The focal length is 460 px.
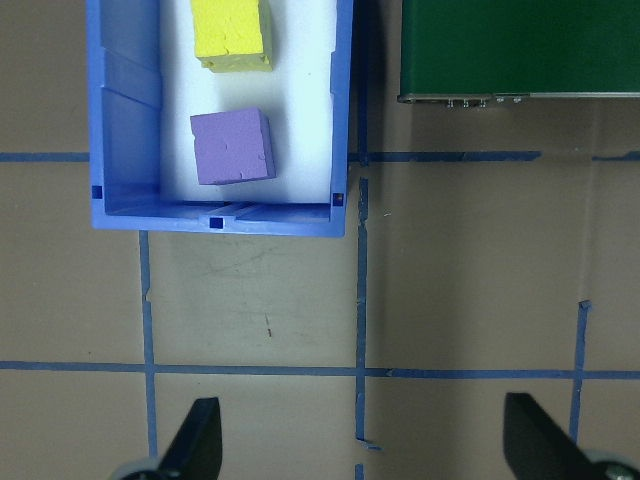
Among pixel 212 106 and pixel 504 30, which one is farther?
pixel 212 106

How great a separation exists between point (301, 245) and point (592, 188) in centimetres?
30.4

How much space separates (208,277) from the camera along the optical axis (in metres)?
0.507

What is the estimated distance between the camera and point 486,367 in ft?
1.652

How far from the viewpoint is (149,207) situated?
43.6 cm

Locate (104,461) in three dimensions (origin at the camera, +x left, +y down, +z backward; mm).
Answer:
(260, 262, -546)

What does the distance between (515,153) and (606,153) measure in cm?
9.0

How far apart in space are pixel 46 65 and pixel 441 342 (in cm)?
51.3

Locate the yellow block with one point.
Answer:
(233,36)

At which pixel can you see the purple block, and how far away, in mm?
[233,147], 411 mm

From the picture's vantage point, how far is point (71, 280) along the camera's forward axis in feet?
1.694

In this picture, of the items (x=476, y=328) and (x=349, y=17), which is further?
(x=476, y=328)

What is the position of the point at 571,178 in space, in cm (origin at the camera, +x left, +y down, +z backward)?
(-25.2, -6.3, -47.1)

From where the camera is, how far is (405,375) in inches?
20.08

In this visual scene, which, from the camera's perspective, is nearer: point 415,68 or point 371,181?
point 415,68

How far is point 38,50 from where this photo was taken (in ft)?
1.583

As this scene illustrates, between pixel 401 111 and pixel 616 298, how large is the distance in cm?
29.9

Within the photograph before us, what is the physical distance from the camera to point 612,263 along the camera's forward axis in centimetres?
48.0

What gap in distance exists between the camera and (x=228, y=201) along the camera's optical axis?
468mm
